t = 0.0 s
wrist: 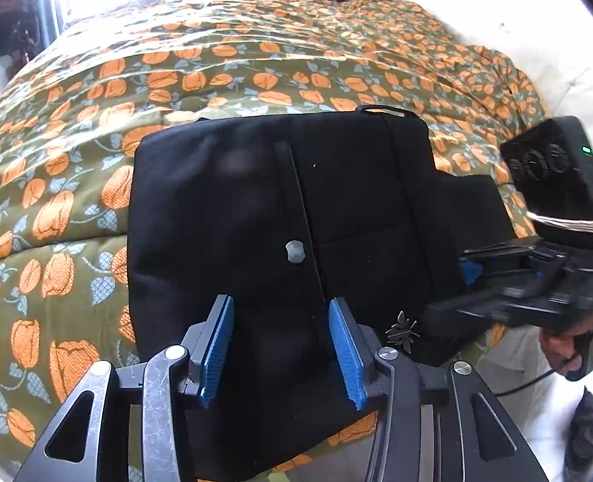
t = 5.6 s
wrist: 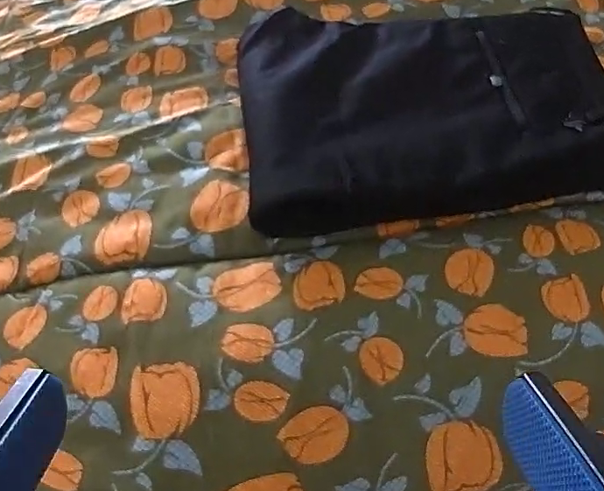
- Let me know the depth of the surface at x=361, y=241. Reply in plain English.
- The depth is 383 millimeters.
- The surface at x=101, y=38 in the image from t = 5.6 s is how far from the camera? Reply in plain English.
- Estimated at 560 millimeters.
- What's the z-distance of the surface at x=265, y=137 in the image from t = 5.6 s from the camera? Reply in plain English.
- Somewhere near 404 millimeters.
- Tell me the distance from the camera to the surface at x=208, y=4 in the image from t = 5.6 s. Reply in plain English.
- Its depth is about 561 millimeters.
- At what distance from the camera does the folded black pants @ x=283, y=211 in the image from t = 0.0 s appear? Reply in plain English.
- The camera is 153 millimeters from the folded black pants @ x=283, y=211 in the image from t = 0.0 s.
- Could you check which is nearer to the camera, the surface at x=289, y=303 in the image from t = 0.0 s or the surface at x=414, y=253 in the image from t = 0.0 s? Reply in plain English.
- Looks like the surface at x=289, y=303 in the image from t = 0.0 s.
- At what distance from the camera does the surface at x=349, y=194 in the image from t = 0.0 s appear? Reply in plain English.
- The depth is 164 millimeters.
